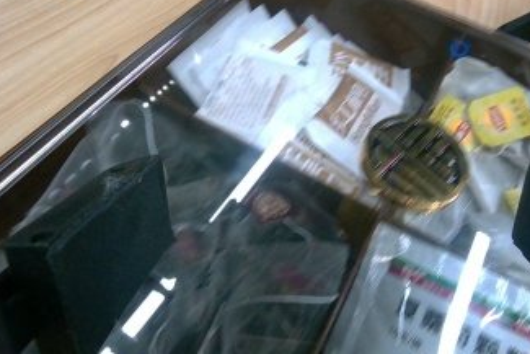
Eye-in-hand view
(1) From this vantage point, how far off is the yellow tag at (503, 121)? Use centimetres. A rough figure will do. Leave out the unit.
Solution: 19
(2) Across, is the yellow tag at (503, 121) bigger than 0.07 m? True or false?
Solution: False
